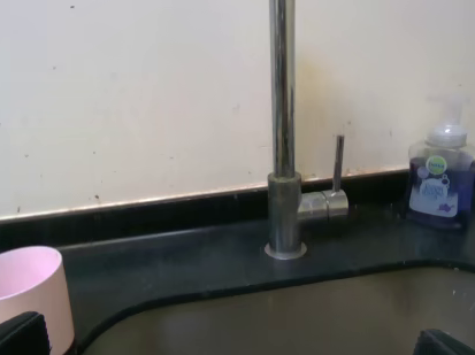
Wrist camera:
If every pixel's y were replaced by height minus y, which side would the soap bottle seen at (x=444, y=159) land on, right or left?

Right.

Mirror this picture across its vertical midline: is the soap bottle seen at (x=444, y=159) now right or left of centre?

Left.

